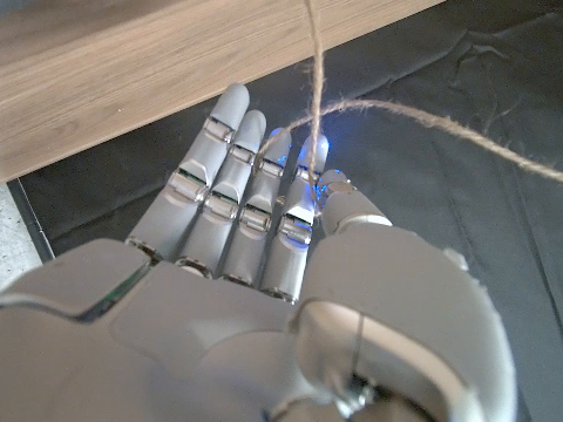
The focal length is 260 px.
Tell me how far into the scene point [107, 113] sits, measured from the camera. I'd estimate 13.1 in.
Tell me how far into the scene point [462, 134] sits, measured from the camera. I'd estimate 17.0 in.
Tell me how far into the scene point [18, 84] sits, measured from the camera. I'd estimate 9.0 in.
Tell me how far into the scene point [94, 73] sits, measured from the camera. I'd estimate 10.1 in.
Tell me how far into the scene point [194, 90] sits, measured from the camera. I'd estimate 14.7 in.
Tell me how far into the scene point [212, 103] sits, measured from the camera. I'd estimate 16.7 in.
